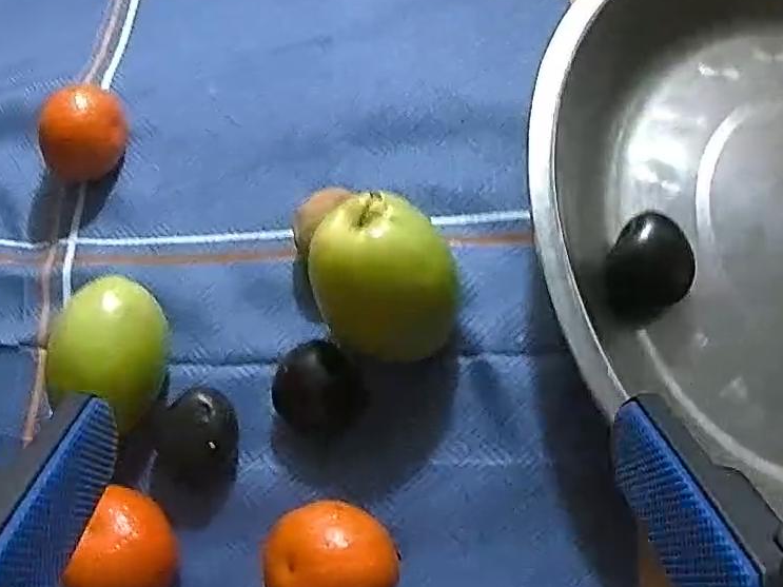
Which has less clearance from the photo's top edge, the dark plum or the lone mandarin seen at (81,130)?
A: the lone mandarin B: the dark plum
A
Is the list [the lone mandarin seen at (81,130), the dark plum] already sorted by image x from smallest to largest, with x growing rightward?
A: no B: yes
B
Would nudging the camera leftward bring the pale green fruit seen at (105,348) closer to the middle of the view?
A: no B: yes
B
Suppose the dark plum is dragged straight away from the pale green fruit seen at (105,348). Which way does it move in the camera's view, right or left?
A: left B: right
B
